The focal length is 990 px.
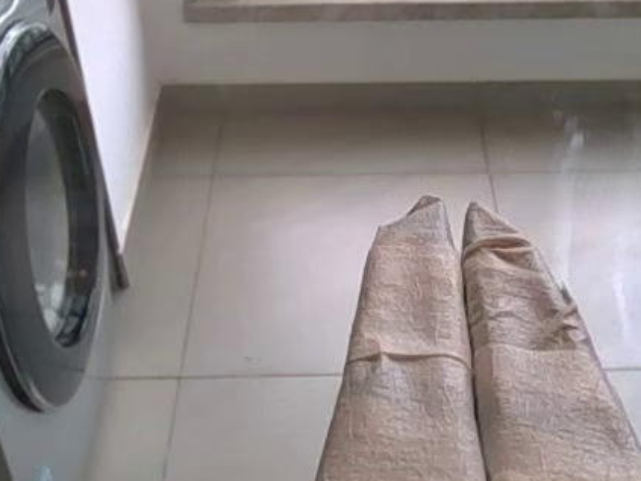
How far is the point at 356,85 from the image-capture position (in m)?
2.292

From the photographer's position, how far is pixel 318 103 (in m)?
2.299

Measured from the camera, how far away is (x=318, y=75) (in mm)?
2275

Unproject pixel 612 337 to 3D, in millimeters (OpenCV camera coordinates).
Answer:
(524, 177, 1712)

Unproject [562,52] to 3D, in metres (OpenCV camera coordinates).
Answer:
(0.556, -0.419, 2.227)

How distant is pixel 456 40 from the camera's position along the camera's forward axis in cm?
221.7

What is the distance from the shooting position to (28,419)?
1209 mm

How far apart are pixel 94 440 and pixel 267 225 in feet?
1.955

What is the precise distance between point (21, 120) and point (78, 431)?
503 mm

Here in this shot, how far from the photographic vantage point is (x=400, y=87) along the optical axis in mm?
2296

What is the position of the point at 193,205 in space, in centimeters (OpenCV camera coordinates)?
(-25.1, -6.3, 203.0)

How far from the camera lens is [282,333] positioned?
175.4 centimetres

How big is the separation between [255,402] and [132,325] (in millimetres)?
296

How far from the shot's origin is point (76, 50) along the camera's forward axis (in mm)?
1596

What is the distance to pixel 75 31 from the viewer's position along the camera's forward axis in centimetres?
159.7

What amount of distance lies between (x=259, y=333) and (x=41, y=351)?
615 mm
